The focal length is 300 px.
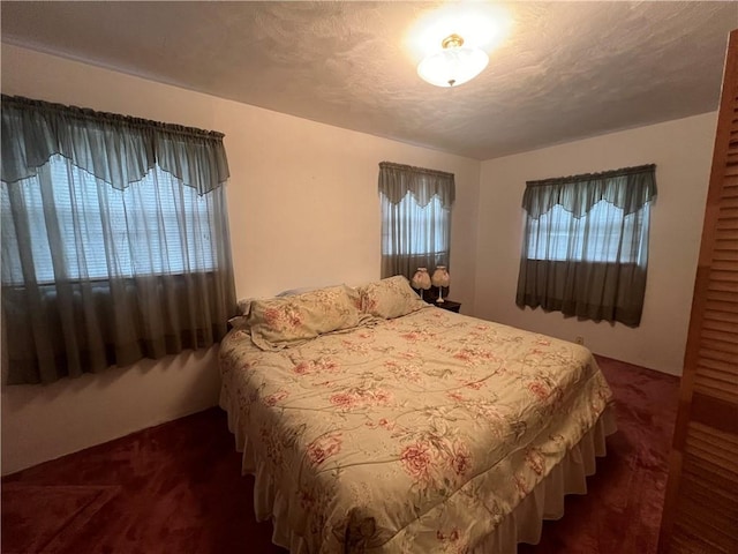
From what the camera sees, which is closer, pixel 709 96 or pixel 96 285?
pixel 96 285

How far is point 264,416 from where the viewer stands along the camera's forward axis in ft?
4.21

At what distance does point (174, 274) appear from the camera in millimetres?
2008

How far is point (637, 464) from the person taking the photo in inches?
66.5

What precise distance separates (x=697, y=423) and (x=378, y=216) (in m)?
2.60

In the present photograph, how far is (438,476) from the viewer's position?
928 millimetres

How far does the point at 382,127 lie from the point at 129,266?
2264mm

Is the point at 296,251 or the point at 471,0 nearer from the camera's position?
the point at 471,0

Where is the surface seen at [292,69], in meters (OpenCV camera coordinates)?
(-0.46, -1.24, 1.77)

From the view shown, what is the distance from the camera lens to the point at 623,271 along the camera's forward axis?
2.91m

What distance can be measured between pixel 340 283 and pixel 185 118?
68.1 inches

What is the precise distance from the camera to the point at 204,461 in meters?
1.78

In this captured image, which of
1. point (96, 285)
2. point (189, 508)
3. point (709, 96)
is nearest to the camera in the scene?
point (189, 508)

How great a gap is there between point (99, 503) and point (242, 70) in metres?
2.48

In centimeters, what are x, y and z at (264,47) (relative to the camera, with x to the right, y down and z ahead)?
(-55, -121, 157)

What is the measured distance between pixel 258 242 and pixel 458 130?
6.95 feet

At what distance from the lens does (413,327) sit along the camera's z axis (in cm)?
226

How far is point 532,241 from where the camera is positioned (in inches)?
140

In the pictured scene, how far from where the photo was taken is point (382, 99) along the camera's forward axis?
2.16 meters

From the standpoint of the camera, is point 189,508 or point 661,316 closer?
point 189,508

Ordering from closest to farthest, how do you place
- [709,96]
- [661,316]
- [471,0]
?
[471,0]
[709,96]
[661,316]

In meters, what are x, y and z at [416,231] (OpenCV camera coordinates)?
(0.54, -0.52, 3.35)

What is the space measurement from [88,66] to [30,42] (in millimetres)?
216
